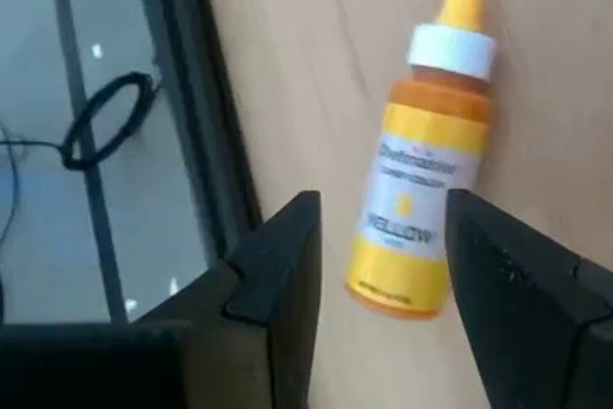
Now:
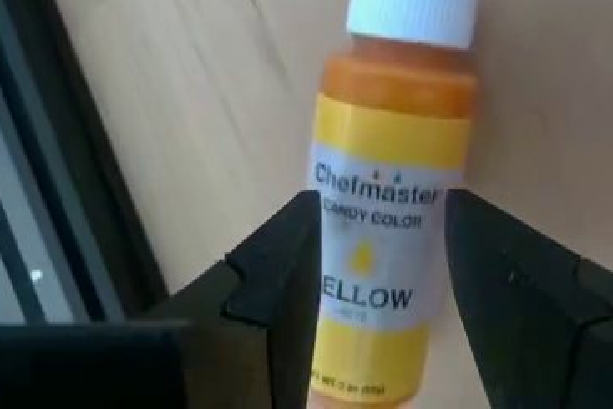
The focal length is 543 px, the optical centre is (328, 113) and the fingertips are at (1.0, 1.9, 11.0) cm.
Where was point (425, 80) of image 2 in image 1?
[455, 95]
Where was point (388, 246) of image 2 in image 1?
[420, 198]
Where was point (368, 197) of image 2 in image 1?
[408, 165]
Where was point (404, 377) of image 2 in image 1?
[427, 295]
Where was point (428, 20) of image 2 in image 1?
[460, 58]
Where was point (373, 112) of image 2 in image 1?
[419, 111]
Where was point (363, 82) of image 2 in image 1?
[414, 93]
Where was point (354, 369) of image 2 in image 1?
[391, 282]
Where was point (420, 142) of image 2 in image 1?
[450, 133]
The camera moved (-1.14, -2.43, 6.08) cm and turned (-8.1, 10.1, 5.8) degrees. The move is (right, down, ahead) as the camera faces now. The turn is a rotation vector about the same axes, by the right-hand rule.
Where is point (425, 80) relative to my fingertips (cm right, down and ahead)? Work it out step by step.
Match in image 1: (455, 95)
Lens distortion: small
Without the rotation = (455, 95) rotated by (8.1, -10.1, -5.8) degrees = (352, 11)
Shift in x = 352 - 425 = -73 px
Pixels from centre = 352 - 328 = 24 px
Depth = (focal length * move right - pixels from centre * move ahead) / shift = (543 * (-1.14) - 24 * 6.08) / (-73) = (-619.02 - 145.92) / (-73) = -764.94 / (-73) = 10.5 cm
Right of the camera = (x - centre x) * depth / focal length = (425 - 328) * 10.5 / 543 = 1.9 cm
Down from the camera = (y - centre y) * depth / focal length = (80 - 113) * 10.5 / 543 = -0.6 cm
Offset = (right, down, depth) - fingertips = (1.9, -0.6, 10.5) - (1.0, 1.9, 11.0) = (0.9, -2.5, -0.5) cm
Is that point where the fingertips would close? no
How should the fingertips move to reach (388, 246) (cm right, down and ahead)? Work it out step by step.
Match in image 1: (420, 198)
Lens distortion: small
Without the rotation = (420, 198) rotated by (8.1, -10.1, -5.8) degrees = (327, 115)
Shift in y = 115 - 246 = -131 px
Pixels from centre = 115 - 113 = 2 px
Depth = (focal length * move down - pixels from centre * move ahead) / shift = (543 * (-2.43) - 2 * 6.08) / (-131) = (-1319.49 - 12.16) / (-131) = -1331.65 / (-131) = 10.2 cm
Right of the camera = (x - centre x) * depth / focal length = (388 - 328) * 10.2 / 543 = 1.1 cm
Down from the camera = (y - centre y) * depth / focal length = (246 - 113) * 10.2 / 543 = 2.5 cm
Offset = (right, down, depth) - fingertips = (1.1, 2.5, 10.2) - (1.0, 1.9, 11.0) = (0.1, 0.6, -0.8) cm
Is that point where the fingertips would close? yes
